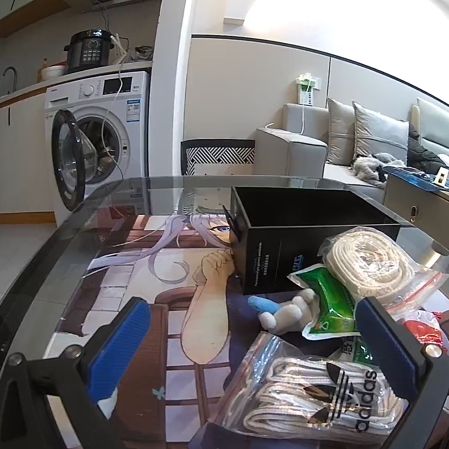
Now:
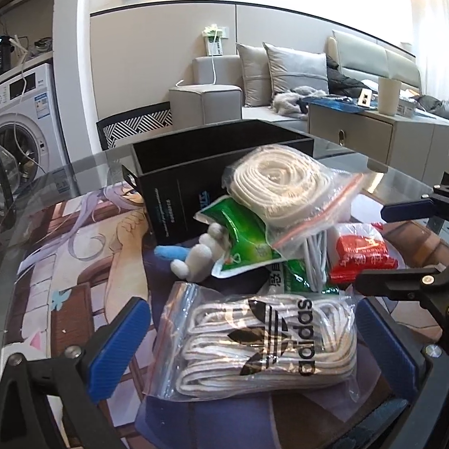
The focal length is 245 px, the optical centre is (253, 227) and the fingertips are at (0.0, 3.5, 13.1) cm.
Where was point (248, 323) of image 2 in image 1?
[322, 381]
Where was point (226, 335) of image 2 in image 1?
[302, 388]
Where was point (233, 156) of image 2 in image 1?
[333, 230]
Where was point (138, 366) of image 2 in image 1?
[206, 395]
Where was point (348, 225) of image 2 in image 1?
[415, 311]
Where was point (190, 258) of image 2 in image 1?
[280, 314]
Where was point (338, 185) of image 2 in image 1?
[419, 279]
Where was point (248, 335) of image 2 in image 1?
[320, 391]
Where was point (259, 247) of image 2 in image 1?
[345, 320]
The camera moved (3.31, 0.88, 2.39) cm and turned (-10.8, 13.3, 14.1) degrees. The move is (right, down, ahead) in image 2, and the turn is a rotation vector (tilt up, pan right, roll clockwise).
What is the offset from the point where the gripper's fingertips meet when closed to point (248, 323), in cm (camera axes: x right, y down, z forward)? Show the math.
Same point in image 1: (322, 381)
Lens distortion: too large to triangulate
Depth by eye ≈ 12.6 cm
Right of the camera ≈ -0.3 cm
Down from the camera ≈ 5.2 cm
From the fingertips = (right, down, depth) − fingertips = (-0.3, 5.2, 12.6) − (0.0, 3.5, 13.1) = (-0.3, 1.7, -0.5) cm
Is that point where the fingertips would close? maybe
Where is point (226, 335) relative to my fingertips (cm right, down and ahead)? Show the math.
Same point in image 1: (302, 388)
Lens distortion: too large to triangulate
Depth by eye ≈ 12.1 cm
Right of the camera ≈ -1.4 cm
Down from the camera ≈ 5.7 cm
From the fingertips = (right, down, depth) − fingertips = (-1.4, 5.7, 12.1) − (0.0, 3.5, 13.1) = (-1.4, 2.2, -1.0) cm
Is that point where the fingertips would close? no
